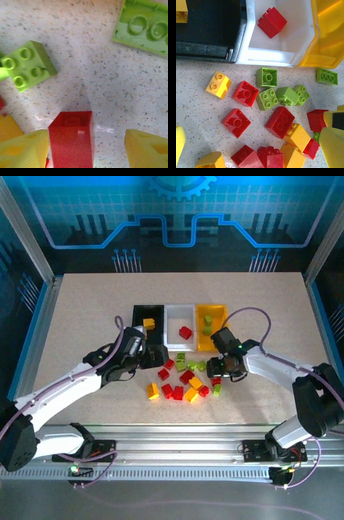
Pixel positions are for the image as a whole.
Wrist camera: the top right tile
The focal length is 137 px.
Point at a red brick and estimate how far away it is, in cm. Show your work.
Position in the image: (271, 22)
Opposite edges: (263, 14), (280, 31)
Apparent span = √((280 - 263)² + (31 - 14)²) = 24 px
Real span ≈ 4.4 cm
Depth = focal length · real span / apparent span = 137 · 4.4 / 24 = 25.1 cm
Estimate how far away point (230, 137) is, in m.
0.22
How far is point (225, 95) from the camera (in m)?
0.21
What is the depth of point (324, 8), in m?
0.32
